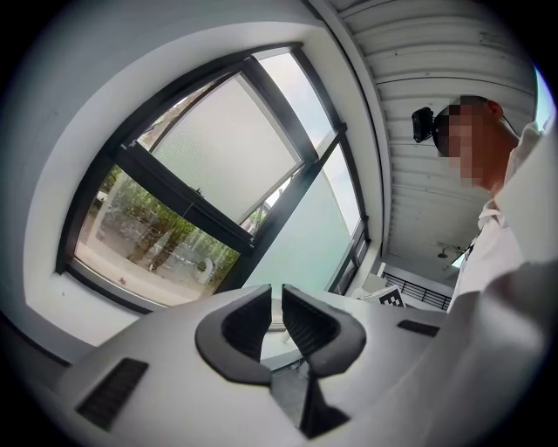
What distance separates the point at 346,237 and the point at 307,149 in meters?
1.550

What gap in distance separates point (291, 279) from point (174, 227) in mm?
1144

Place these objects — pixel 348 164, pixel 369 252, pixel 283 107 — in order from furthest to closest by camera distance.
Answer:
pixel 369 252, pixel 348 164, pixel 283 107

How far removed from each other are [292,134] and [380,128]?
1.034m

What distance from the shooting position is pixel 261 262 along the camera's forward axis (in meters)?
0.988

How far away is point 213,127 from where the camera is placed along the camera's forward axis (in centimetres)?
67.8

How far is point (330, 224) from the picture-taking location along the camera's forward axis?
58.59 inches

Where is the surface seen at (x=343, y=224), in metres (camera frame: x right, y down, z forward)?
(0.929, 0.048, 1.720)

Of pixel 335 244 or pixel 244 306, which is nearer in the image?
pixel 244 306

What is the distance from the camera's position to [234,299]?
0.077m

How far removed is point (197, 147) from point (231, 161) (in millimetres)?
241

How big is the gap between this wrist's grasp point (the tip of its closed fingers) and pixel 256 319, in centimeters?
4.0

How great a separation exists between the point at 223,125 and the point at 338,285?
265.0 centimetres

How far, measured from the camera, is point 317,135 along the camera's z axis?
3.655 ft

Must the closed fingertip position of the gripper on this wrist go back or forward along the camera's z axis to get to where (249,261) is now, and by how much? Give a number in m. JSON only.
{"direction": "forward", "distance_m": 0.668}

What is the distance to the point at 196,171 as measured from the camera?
752mm

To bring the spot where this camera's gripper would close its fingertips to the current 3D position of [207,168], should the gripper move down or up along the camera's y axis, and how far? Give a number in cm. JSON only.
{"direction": "up", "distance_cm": 40.5}

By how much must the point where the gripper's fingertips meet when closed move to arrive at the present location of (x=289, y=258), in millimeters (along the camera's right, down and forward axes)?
(109, 296, 1084)

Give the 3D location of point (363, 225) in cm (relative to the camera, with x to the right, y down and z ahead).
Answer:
(156.5, 7.9, 215.5)

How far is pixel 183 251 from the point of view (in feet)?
2.619

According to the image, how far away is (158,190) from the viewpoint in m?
0.439

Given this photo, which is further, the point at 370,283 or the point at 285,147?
the point at 370,283

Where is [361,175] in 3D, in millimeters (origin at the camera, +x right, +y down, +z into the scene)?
(1140, -629, 1557)

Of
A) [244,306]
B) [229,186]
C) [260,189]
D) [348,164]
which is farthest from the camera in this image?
[348,164]

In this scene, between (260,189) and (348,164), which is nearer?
(260,189)

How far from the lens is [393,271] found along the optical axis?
9.886 ft

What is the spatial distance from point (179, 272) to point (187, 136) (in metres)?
0.929
